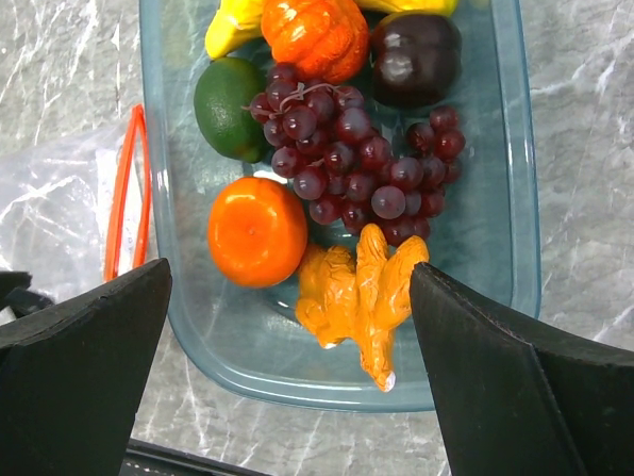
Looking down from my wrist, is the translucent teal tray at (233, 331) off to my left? yes
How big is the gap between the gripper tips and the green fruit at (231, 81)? 20.3 cm
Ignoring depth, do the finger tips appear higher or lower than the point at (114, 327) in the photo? higher
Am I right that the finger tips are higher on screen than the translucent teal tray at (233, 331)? yes
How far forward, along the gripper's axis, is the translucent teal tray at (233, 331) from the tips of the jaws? 8.3 cm
